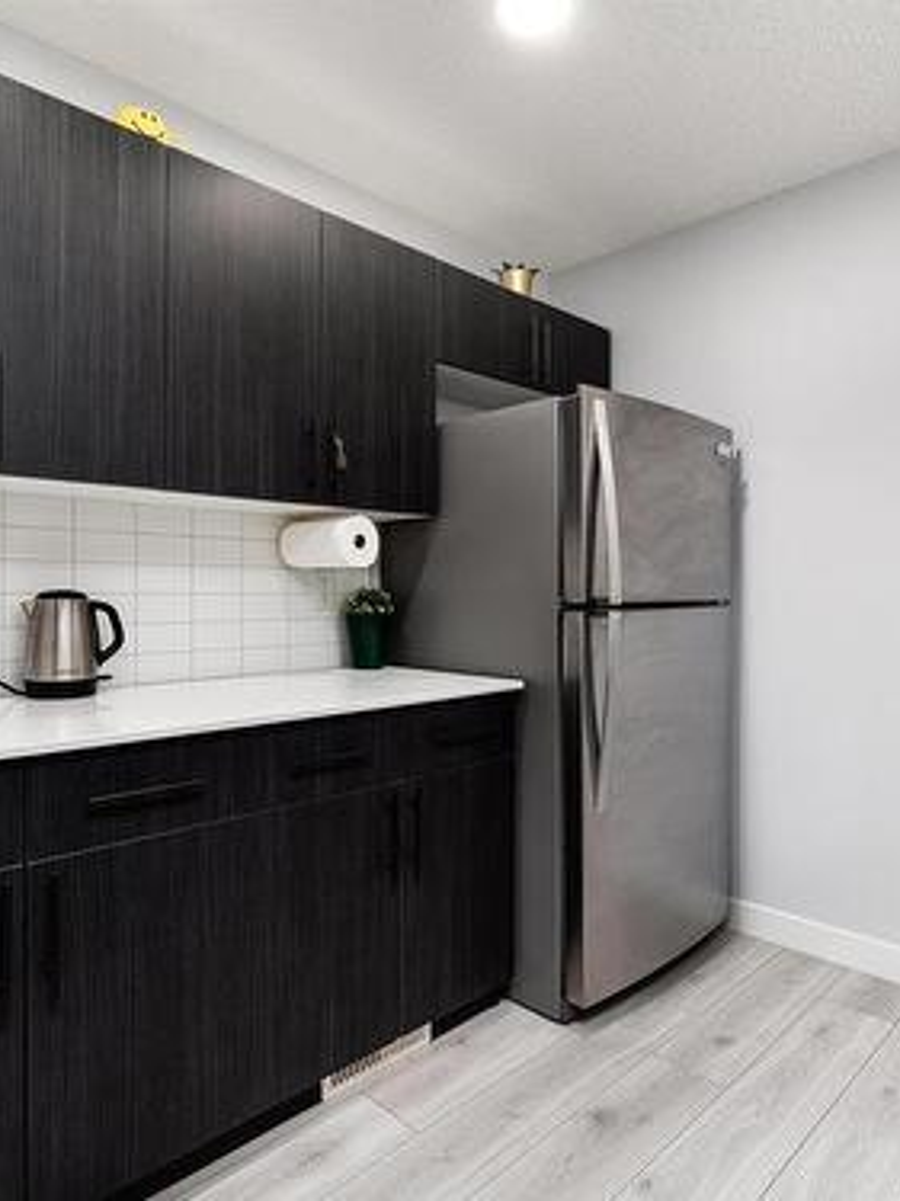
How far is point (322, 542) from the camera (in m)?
2.262
